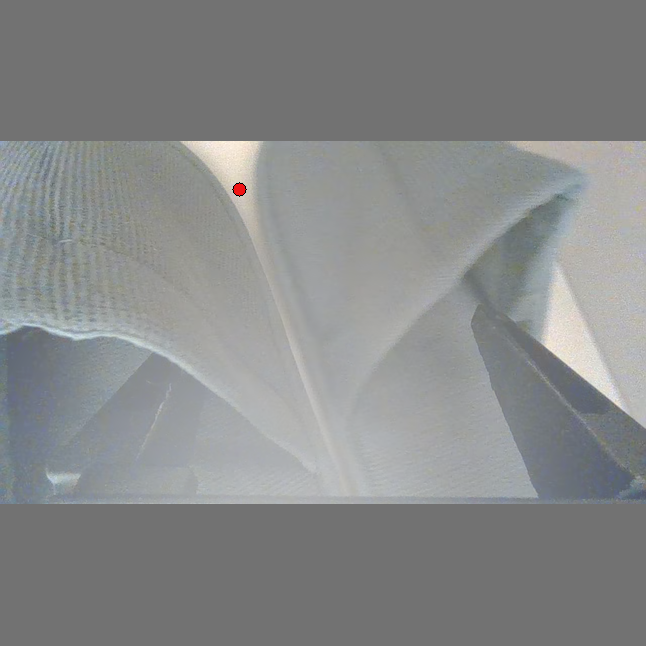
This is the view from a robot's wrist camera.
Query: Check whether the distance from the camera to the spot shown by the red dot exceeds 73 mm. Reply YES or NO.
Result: YES
